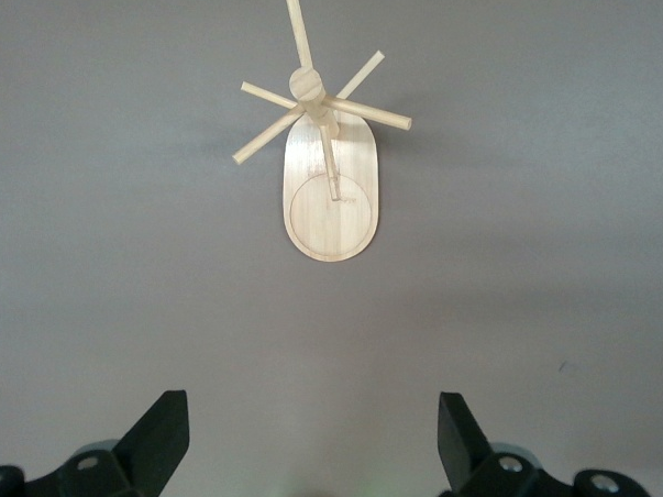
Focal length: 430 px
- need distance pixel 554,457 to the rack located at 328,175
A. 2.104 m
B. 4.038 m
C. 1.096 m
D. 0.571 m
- D
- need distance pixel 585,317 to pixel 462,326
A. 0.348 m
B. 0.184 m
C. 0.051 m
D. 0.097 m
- B
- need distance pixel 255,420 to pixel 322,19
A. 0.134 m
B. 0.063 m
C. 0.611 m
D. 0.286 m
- C
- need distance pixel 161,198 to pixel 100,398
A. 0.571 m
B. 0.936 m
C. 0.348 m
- C
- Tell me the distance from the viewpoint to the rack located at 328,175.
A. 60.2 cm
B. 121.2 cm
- A
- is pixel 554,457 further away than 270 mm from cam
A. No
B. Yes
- B
